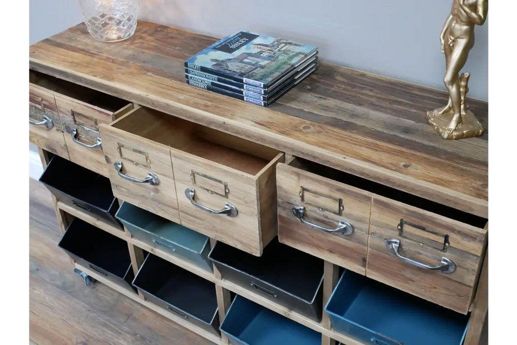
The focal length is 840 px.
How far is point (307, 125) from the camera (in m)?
1.641
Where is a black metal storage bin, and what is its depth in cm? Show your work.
Location: (275, 274)
Edge pixels: (210, 252), (322, 292)
Apparent size = sqrt((322 - 210)^2 + (292 - 252)^2) = 119 px
Actual size ≈ 26.6 cm
Depth = focal length * actual size / apparent size = 840 * 26.6 / 119 = 187.8 cm
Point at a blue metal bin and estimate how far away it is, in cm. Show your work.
Location: (166, 235)
Edge pixels: (118, 210), (211, 262)
Apparent size = sqrt((211 - 118)^2 + (262 - 210)^2) = 107 px
Actual size ≈ 25.5 cm
Depth = focal length * actual size / apparent size = 840 * 25.5 / 107 = 200.2 cm
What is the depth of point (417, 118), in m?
1.650
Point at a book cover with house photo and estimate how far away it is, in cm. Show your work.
Location: (251, 58)
Edge pixels: (185, 62), (316, 53)
Apparent size = sqrt((316 - 185)^2 + (62 - 53)^2) = 131 px
Actual size ≈ 27.9 cm
Depth = focal length * actual size / apparent size = 840 * 27.9 / 131 = 178.9 cm
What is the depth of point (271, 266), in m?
1.909
